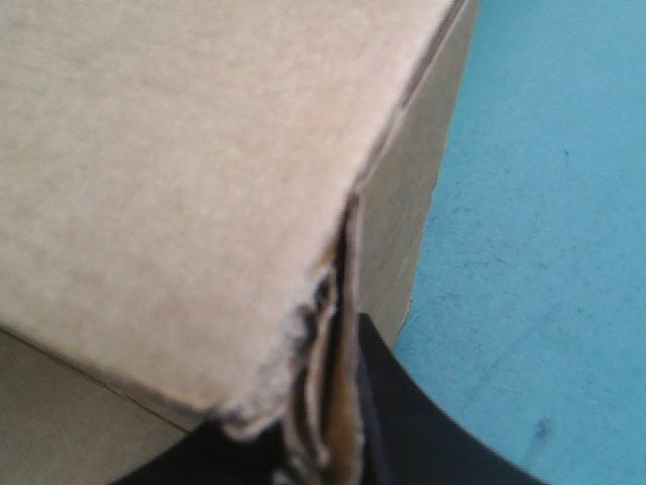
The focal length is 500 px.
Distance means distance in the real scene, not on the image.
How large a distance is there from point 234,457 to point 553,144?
26.4 centimetres

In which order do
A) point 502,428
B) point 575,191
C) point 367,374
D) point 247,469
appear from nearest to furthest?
1. point 247,469
2. point 367,374
3. point 502,428
4. point 575,191

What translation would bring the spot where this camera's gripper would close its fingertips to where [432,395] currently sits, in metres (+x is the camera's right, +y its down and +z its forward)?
(0.049, 0.049, 0.107)

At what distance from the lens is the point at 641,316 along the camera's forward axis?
9.24 inches

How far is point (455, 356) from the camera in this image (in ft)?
0.773

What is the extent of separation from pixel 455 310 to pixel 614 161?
0.397 feet

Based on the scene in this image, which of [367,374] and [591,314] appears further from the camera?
[591,314]

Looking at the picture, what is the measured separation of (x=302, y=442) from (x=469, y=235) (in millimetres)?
205

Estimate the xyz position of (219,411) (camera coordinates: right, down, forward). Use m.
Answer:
(-0.015, 0.027, 0.071)

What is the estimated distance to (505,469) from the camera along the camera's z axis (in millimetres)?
63

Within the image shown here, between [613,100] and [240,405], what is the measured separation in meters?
0.293

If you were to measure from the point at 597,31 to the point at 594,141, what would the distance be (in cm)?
8.1

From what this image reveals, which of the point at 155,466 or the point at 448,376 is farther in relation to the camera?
the point at 448,376

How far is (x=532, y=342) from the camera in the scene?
0.235 metres

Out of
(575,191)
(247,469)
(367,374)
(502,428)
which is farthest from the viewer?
(575,191)

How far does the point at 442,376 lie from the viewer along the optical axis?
23.3 cm

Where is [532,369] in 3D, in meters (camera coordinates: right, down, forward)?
(0.096, 0.069, 0.230)

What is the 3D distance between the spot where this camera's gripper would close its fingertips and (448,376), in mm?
131

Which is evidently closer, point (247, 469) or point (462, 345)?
point (247, 469)

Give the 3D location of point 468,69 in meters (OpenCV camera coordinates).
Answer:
(0.090, -0.091, 0.306)

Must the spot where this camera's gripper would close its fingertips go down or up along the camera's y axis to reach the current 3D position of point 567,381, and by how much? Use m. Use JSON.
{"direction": "down", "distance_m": 0.041}

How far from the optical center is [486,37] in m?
0.315

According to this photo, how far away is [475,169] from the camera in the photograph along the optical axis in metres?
0.277

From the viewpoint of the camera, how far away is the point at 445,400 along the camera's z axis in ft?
0.748

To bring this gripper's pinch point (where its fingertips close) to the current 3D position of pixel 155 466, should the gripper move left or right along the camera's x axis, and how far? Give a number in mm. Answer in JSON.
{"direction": "left", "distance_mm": 22}

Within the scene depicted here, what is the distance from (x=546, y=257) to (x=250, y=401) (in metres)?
0.217

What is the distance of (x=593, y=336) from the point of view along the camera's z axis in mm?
233
